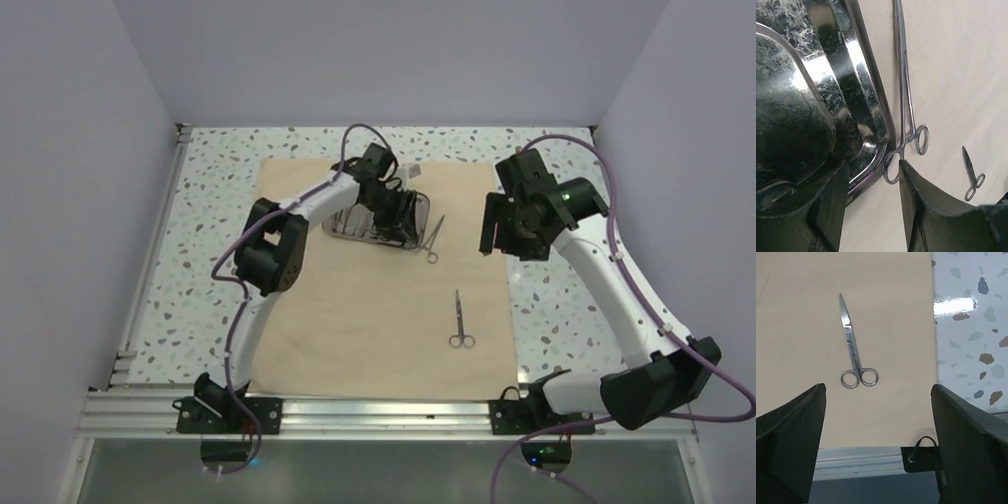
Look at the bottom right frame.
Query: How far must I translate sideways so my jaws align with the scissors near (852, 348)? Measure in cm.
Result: 3.7 left
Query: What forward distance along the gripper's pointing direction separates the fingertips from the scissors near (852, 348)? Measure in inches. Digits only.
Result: 6.2
